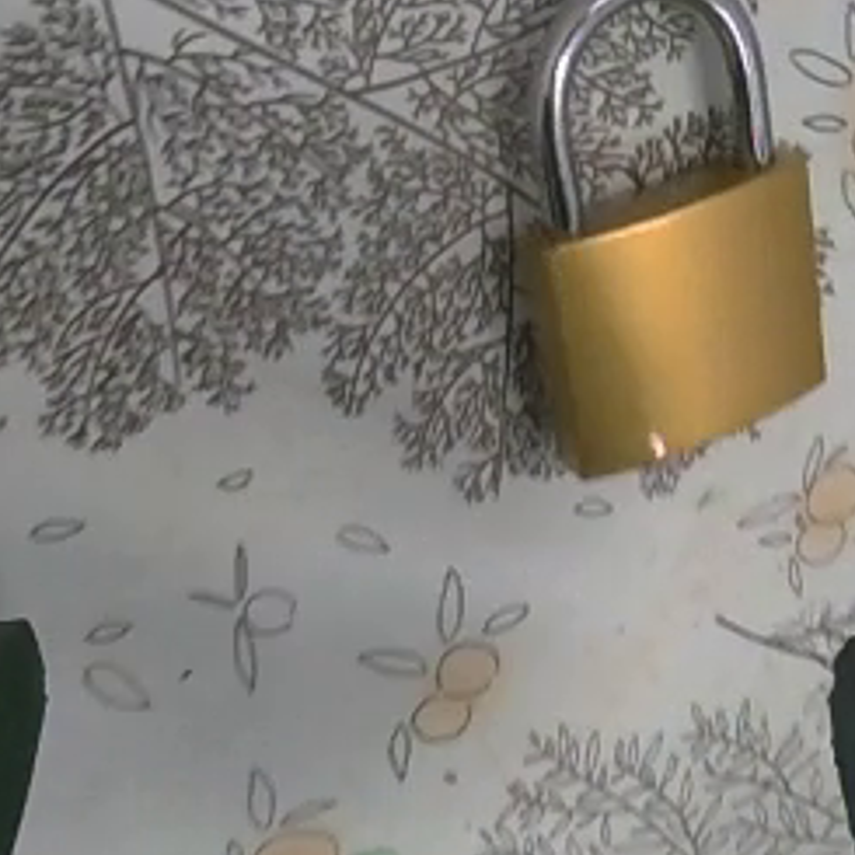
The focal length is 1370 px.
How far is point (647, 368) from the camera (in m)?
0.16
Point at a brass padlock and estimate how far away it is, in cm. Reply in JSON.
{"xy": [675, 298], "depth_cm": 16.1}
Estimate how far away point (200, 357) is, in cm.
15.5
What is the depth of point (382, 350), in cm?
16.4
